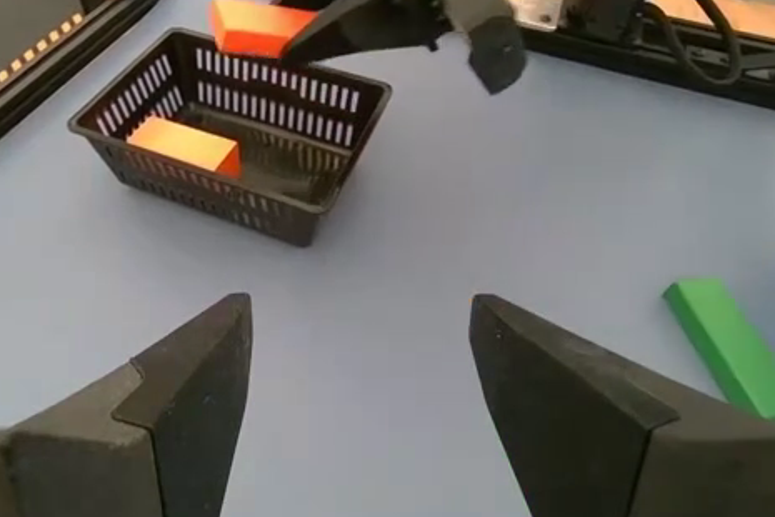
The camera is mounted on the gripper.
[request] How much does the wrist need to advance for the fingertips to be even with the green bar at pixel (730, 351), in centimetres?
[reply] 13.3 centimetres
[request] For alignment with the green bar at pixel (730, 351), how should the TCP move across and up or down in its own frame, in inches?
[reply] right by 7.8 inches / down by 3.6 inches
